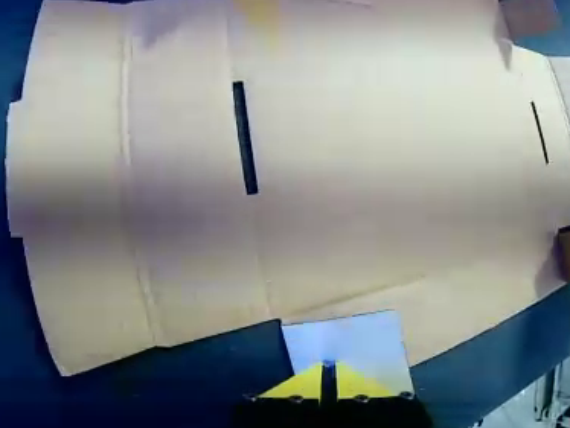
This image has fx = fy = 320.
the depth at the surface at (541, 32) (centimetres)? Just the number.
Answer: 14.2
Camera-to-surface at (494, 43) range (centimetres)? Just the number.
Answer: 15.7
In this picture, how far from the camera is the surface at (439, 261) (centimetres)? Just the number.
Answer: 13.0
